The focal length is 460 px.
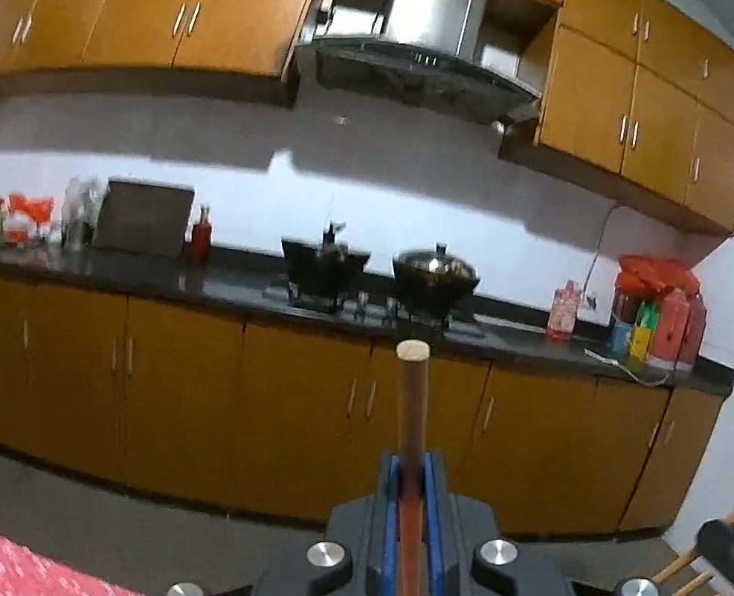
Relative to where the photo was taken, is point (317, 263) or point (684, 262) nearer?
point (317, 263)

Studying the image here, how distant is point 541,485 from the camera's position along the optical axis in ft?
4.891

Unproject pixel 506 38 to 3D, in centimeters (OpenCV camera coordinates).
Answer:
(61.2, -124.0, 182.4)

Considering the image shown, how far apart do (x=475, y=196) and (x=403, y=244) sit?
0.381 m

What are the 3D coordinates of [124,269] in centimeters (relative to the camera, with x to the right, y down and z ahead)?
(-84.9, -12.1, 144.2)

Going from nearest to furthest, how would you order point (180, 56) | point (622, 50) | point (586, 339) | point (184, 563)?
point (184, 563) → point (180, 56) → point (622, 50) → point (586, 339)

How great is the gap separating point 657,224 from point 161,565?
2595mm

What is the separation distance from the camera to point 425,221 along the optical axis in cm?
191.0

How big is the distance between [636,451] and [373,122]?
1.727 metres

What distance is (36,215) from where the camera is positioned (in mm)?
1652

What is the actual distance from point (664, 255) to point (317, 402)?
191.1 centimetres

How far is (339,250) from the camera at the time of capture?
1.477 metres

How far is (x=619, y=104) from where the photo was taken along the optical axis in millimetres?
1525

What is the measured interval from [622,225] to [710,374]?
33.20 inches

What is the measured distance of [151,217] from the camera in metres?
1.755

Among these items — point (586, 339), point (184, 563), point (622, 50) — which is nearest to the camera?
point (184, 563)

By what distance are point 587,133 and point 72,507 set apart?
230.7 cm

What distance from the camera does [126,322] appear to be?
4.218 feet

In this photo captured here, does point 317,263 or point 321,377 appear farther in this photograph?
point 317,263

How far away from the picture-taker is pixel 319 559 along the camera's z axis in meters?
0.071

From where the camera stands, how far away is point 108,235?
5.641 ft

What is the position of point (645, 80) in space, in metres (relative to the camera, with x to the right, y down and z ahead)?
(1.135, -0.970, 1.516)

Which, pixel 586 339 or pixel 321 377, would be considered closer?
pixel 321 377
